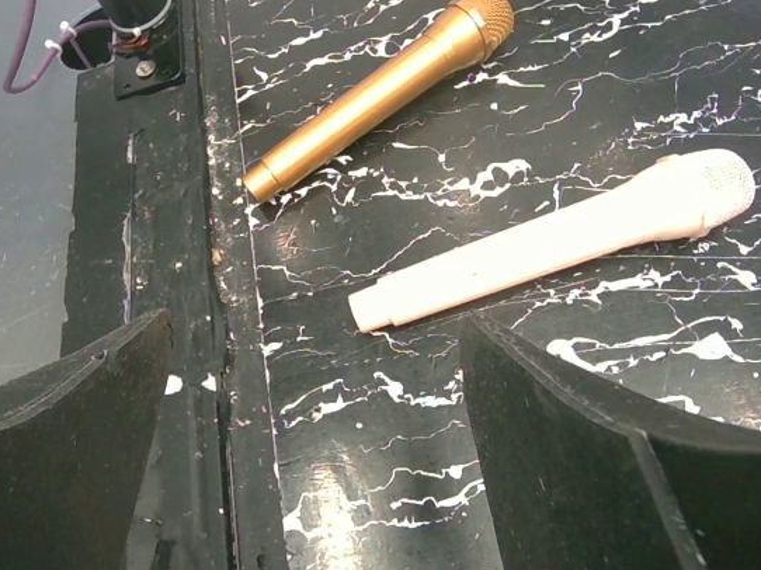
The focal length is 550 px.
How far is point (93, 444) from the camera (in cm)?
9.8
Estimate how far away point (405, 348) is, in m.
0.341
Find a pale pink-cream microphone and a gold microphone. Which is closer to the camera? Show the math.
Pale pink-cream microphone: at (687, 194), depth ≈ 29.8 cm
Gold microphone: at (472, 28), depth ≈ 39.4 cm
Comparison: 29.8 < 39.4
Closer: pale pink-cream microphone
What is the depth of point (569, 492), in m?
0.085
